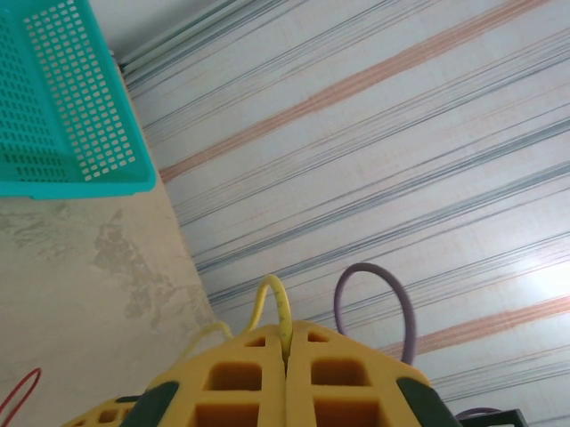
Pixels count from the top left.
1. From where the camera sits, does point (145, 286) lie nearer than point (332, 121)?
Yes
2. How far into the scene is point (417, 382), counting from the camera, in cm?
6.1 centimetres
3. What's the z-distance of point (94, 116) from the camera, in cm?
49.0 centimetres
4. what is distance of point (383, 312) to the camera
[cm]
69.8 centimetres
